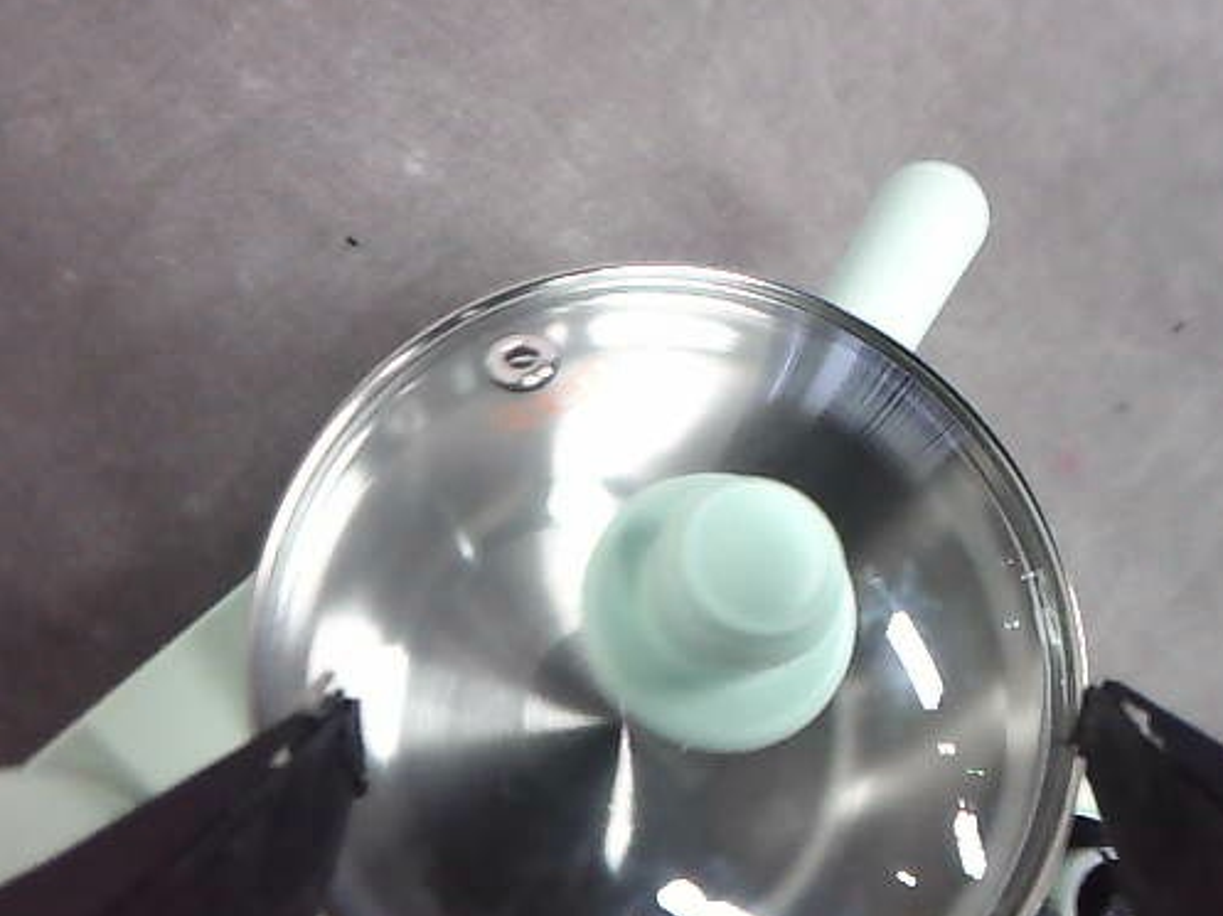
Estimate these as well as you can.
Prompt: Compute the depth of the knob seen at (719,609) in camera coordinates.
[A] 171 millimeters
[B] 121 millimeters
[C] 85 millimeters
[D] 241 millimeters
Response: A

Prompt: How much is the width of the knob seen at (719,609)?
[A] 23 millimeters
[B] 11 millimeters
[C] 5 millimeters
[D] 50 millimeters
Response: D

